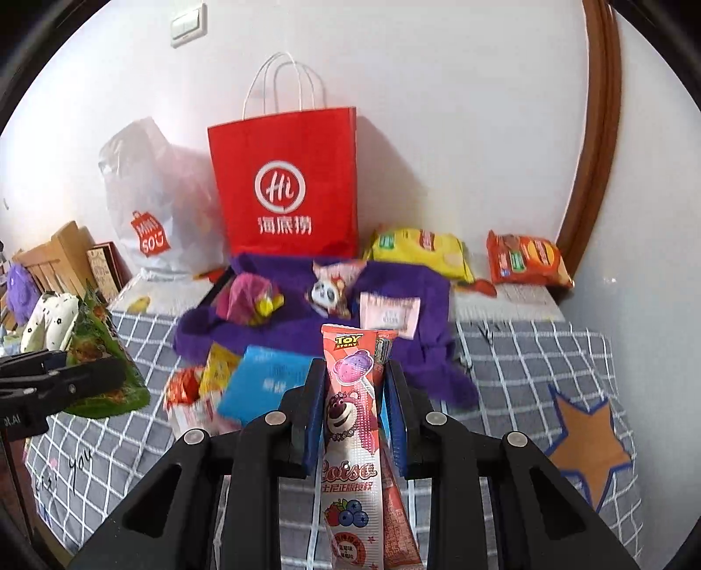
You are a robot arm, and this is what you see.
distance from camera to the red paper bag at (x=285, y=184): 37.6 cm.
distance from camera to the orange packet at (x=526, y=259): 44.2 cm.
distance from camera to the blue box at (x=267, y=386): 22.5 cm.
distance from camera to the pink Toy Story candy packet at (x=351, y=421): 9.0 cm.
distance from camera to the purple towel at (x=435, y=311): 33.9 cm.
